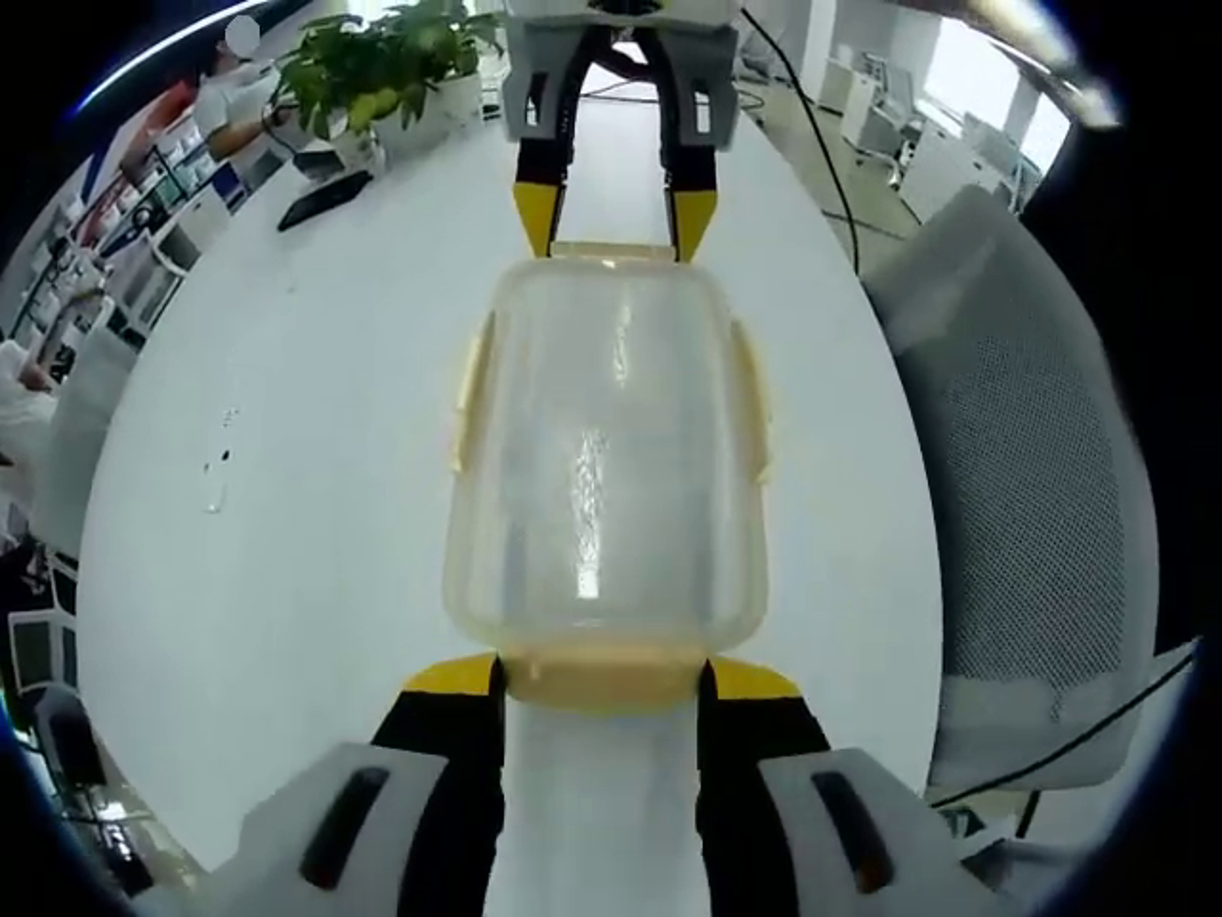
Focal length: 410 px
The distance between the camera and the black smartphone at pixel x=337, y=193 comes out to 15.6 inches.
